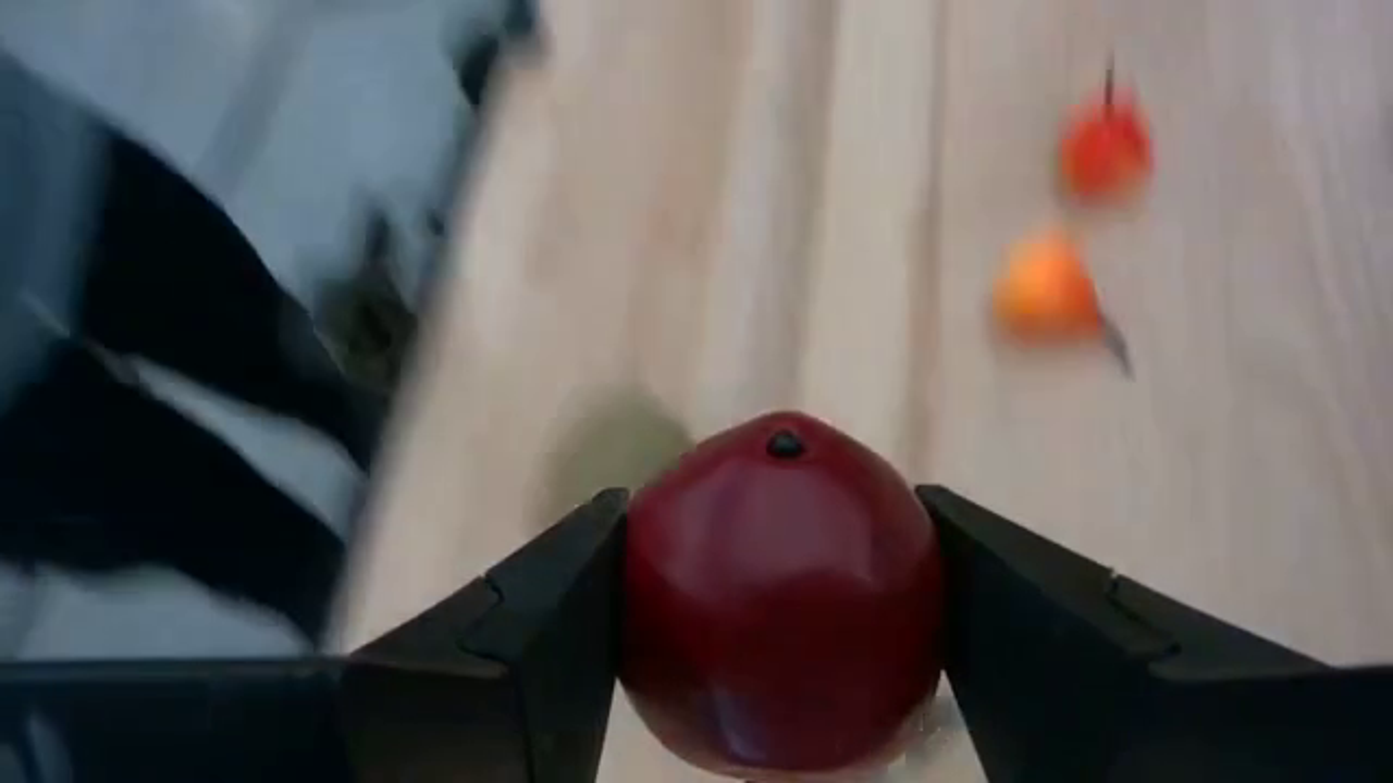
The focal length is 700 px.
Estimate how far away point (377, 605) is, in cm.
29.6
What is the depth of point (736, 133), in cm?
32.2
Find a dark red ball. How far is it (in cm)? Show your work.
Pixel: (780, 666)
Edge pixels: (626, 590), (944, 602)
Size in pixels = sqrt((944 - 626)^2 + (602 - 590)^2) = 318 px
Real size: about 3.9 cm
Distance from the camera = focal length * real size / size in pixels = 700 * 3.9 / 318 = 8.6 cm
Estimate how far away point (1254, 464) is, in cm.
21.2
